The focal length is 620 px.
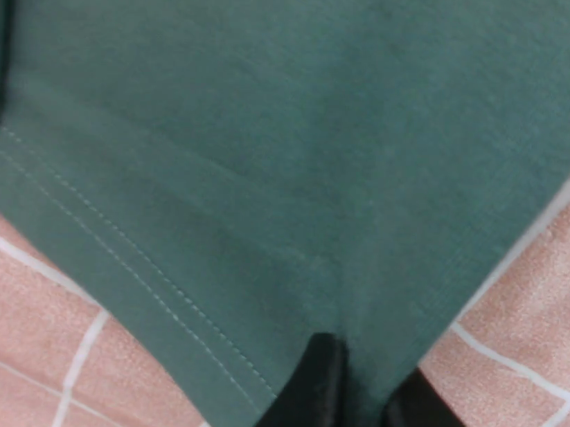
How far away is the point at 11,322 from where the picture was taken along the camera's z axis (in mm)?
197

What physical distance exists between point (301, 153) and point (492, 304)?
0.063m

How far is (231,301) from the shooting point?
0.562ft

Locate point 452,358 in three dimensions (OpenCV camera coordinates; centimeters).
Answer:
(4.6, 4.0, 17.0)

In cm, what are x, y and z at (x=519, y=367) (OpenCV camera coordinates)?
(6.5, 4.3, 16.8)

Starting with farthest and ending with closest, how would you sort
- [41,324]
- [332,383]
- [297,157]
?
[41,324] > [297,157] > [332,383]

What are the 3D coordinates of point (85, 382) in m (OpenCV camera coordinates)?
(-0.062, 0.053, 0.201)

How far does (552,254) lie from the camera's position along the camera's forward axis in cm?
15.0

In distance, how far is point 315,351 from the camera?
105mm

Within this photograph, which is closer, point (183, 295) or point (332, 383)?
point (332, 383)

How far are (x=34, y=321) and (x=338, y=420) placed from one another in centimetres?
13.5

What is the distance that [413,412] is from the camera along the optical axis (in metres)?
0.084

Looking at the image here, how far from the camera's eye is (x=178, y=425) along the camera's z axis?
0.665 feet

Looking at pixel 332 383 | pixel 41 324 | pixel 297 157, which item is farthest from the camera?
pixel 41 324

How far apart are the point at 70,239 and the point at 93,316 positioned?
0.025 m

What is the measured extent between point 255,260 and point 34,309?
0.234 feet

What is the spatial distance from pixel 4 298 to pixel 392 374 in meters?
0.139

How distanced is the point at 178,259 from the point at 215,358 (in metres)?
0.029

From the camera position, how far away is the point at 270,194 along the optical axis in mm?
162

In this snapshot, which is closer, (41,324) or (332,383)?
(332,383)

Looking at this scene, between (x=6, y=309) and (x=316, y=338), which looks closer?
(x=316, y=338)

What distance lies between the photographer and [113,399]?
0.203m

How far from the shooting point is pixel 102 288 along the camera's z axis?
182mm
